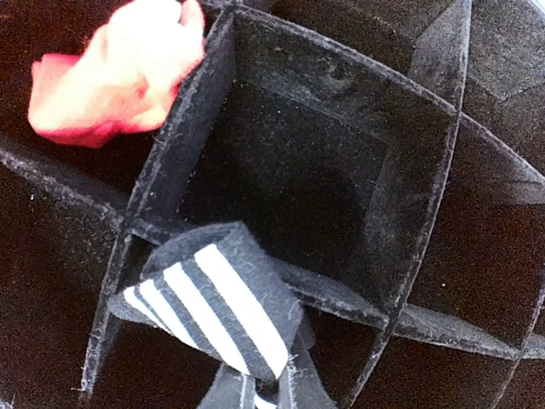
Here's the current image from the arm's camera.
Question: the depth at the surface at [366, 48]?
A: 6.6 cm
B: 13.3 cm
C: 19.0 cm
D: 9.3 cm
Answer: B: 13.3 cm

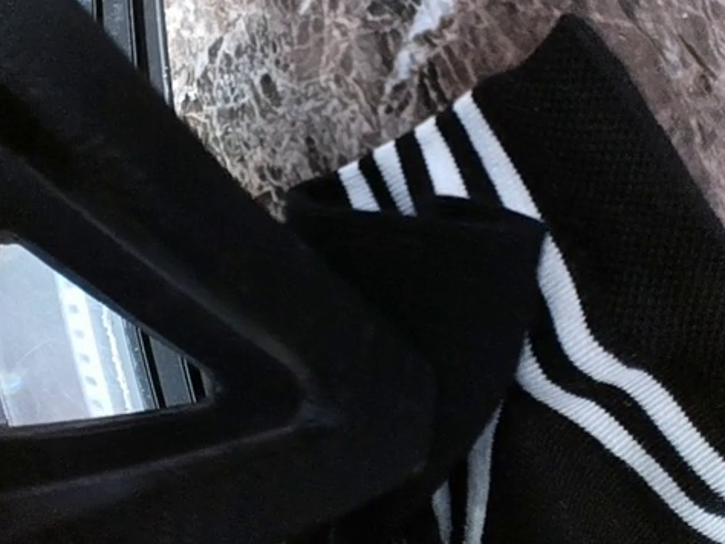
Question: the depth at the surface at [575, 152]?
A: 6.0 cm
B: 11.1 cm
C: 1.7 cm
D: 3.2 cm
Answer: A: 6.0 cm

